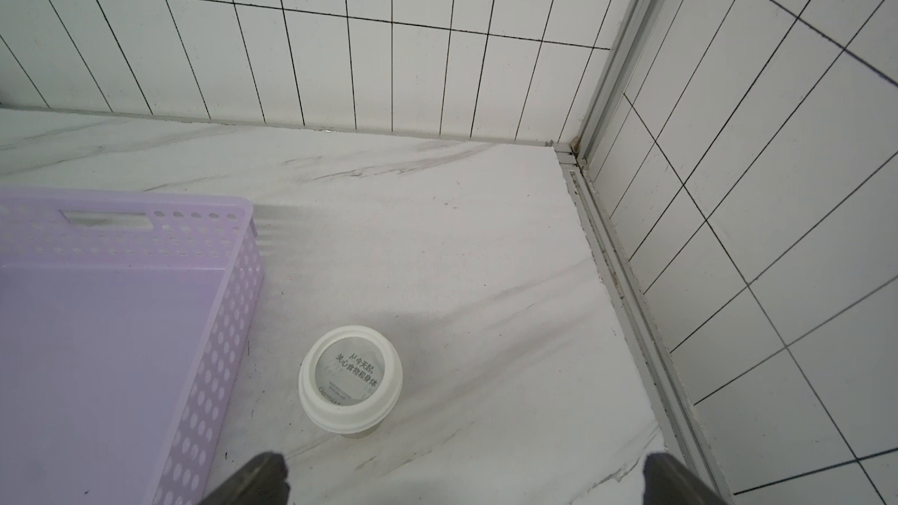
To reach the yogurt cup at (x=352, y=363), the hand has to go left.
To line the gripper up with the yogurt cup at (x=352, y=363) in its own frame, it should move 0.086 m to the left and 0.100 m down.
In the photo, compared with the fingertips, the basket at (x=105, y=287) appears higher.
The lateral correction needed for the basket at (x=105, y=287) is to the left.
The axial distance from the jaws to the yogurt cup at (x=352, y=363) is 0.153 m.
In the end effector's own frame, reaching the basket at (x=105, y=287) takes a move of 0.342 m to the left, 0.089 m down and 0.237 m forward.
